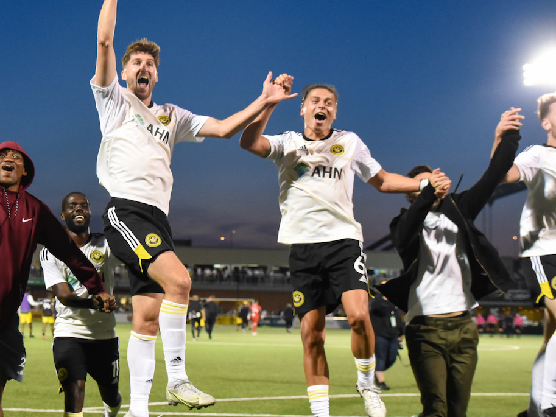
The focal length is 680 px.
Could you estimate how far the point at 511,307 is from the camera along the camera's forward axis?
255ft

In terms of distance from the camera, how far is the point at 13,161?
220 inches

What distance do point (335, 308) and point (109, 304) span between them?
228cm

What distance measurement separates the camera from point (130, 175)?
19.1 ft

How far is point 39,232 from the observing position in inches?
221

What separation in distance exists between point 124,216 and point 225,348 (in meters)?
22.8

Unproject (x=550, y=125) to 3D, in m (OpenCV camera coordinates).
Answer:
(2.71, -0.82, 7.33)

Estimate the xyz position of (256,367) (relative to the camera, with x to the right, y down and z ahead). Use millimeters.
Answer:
(-628, 4588, 19546)

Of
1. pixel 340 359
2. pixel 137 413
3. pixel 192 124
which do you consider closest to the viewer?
pixel 137 413

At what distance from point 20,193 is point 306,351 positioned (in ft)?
9.99

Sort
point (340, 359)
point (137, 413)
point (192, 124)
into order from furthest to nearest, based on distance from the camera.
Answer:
1. point (340, 359)
2. point (192, 124)
3. point (137, 413)

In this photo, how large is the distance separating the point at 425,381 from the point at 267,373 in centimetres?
1243

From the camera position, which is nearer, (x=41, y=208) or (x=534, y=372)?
(x=41, y=208)

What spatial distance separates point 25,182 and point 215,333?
1558 inches

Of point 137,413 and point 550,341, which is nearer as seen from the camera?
point 137,413

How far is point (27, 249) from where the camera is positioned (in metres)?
5.50

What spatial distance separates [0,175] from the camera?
5.47 m

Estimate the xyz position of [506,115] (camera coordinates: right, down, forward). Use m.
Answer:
(2.02, -0.82, 6.48)

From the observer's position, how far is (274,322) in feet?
204

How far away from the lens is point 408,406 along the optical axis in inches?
487

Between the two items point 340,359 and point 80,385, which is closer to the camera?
point 80,385

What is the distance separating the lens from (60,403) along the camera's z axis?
1106cm

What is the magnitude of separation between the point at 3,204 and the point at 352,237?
3.17 m
